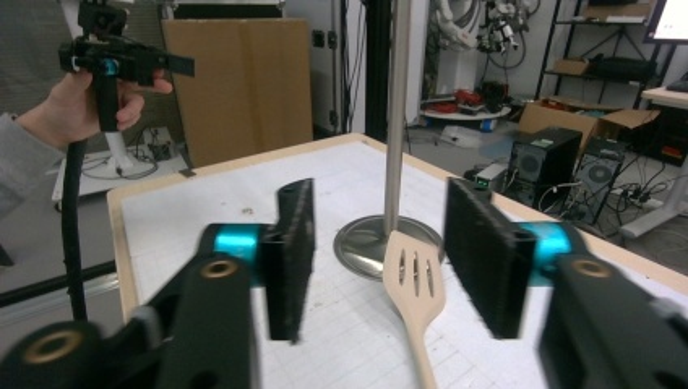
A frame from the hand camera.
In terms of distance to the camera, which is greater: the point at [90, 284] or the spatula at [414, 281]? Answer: point at [90, 284]
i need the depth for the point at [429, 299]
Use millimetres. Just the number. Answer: 371
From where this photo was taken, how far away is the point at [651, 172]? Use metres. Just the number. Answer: 2.131
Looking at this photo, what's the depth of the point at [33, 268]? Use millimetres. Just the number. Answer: 1451
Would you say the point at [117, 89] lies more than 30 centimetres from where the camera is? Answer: yes
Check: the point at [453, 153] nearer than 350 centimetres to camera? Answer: yes
